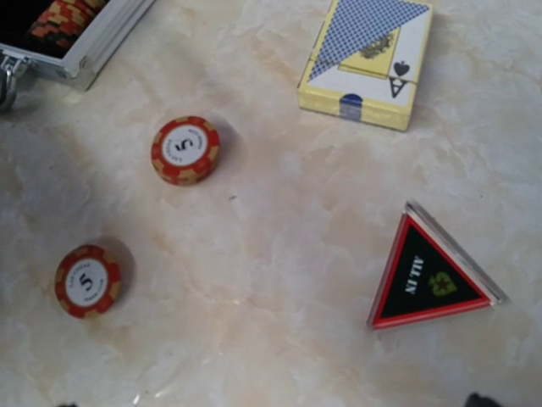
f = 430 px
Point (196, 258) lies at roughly 0.232 m from the camera.
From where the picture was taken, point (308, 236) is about 0.227 m away.
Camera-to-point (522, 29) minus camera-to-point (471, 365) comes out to 0.069 m.
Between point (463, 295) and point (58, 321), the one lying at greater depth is point (58, 321).
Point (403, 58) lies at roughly 0.237 m from the camera.
